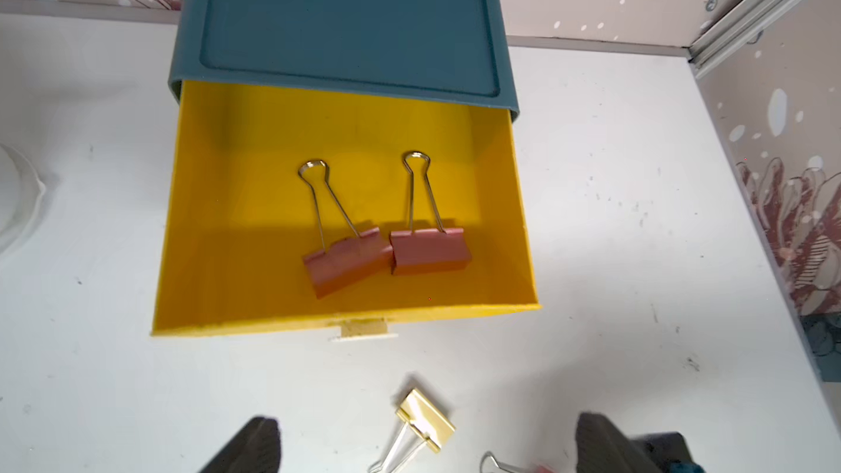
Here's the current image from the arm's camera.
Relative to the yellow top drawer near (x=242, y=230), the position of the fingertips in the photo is lower.
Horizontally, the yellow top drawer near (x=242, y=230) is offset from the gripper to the left.
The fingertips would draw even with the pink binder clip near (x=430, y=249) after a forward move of 153 mm.
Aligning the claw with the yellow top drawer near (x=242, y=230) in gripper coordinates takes 114 mm to the left and 34 mm down.
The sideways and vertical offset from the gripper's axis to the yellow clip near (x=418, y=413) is 9 mm to the left and 235 mm down.
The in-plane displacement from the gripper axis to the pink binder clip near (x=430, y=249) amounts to 1 mm to the right and 50 mm down.
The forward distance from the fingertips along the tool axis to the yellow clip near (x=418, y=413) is 181 mm.
